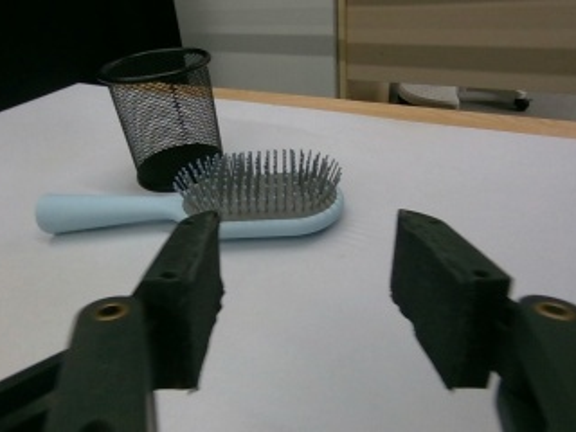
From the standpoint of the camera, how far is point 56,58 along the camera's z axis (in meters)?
1.356

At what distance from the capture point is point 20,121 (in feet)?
1.737

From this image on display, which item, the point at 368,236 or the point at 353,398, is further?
the point at 368,236

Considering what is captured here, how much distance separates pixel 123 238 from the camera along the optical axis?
0.918ft

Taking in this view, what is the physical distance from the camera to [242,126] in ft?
1.428

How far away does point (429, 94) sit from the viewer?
1.809 meters

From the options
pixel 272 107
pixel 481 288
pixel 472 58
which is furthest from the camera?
pixel 472 58

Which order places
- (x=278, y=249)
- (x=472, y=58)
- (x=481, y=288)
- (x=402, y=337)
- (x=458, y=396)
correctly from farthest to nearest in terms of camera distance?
(x=472, y=58)
(x=278, y=249)
(x=402, y=337)
(x=458, y=396)
(x=481, y=288)

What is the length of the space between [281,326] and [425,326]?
0.126m

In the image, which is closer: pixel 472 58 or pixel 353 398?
pixel 353 398

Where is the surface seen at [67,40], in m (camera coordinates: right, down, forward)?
(-0.792, -0.631, 1.368)

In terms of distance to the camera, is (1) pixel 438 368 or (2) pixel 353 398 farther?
(2) pixel 353 398

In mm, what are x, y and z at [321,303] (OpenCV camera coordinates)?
(18, 47, 214)

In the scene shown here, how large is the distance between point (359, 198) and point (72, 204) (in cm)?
21.3

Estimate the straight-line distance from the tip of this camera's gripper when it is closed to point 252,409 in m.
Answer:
0.097

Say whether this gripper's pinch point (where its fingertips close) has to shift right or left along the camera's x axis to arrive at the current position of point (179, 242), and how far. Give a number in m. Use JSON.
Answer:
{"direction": "left", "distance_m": 0.030}

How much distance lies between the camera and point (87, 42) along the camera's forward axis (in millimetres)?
1422

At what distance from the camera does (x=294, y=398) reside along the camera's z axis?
0.170m

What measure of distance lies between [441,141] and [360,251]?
0.175 meters

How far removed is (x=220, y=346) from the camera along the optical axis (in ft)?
0.644

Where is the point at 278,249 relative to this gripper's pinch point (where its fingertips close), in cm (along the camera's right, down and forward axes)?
(-1.1, 1.5, 14.2)

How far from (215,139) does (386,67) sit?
124.9cm

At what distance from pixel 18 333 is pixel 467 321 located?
0.235 meters

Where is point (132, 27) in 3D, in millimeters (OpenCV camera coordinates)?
(-579, -700, 1427)

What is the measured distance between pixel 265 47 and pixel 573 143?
1.399m

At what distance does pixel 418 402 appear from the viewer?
0.165m

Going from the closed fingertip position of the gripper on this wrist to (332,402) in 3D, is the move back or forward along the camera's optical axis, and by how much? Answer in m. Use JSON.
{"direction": "forward", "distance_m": 0.055}
